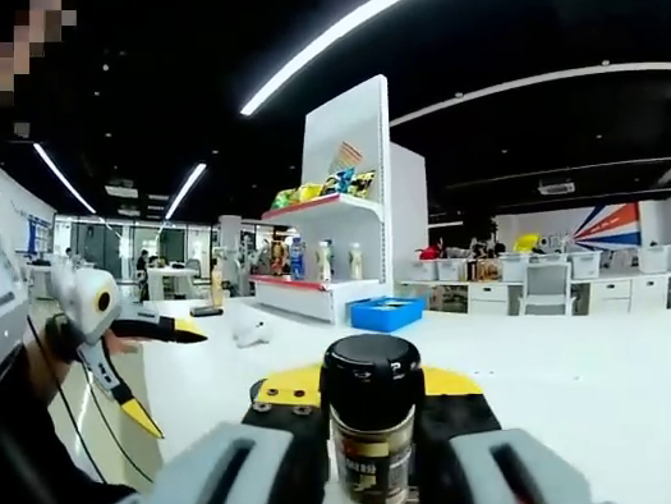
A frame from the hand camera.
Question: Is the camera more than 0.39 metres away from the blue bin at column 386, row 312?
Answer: Yes.

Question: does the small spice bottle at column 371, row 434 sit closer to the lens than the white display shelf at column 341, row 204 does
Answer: Yes.

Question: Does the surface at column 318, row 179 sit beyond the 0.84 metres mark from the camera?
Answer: Yes.

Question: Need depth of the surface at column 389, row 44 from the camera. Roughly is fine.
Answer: Approximately 1.9 metres.

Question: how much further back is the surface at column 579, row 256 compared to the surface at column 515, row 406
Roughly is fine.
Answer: Approximately 1.2 metres.

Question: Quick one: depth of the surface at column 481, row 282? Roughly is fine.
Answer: Approximately 2.2 metres.

